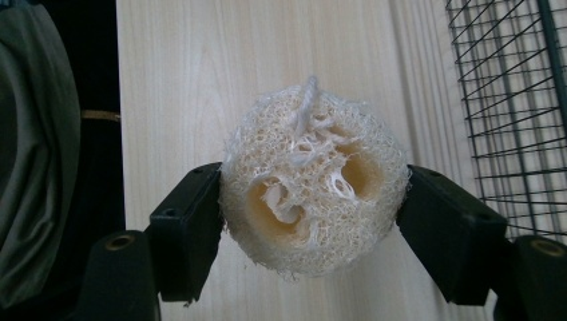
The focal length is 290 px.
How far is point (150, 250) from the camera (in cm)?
6.2
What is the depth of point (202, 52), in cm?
22.0
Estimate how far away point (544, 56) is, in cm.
19.4
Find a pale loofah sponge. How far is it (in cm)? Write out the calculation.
Position in the image: (316, 173)
Edge pixels: (247, 253), (367, 115)
Size in the image = √((367 − 247)² + (253 − 115)²) = 183 px
True size ≈ 5.0 cm
Distance = focal length × true size ÷ size in the image = 290 × 5.0 ÷ 183 = 7.9 cm
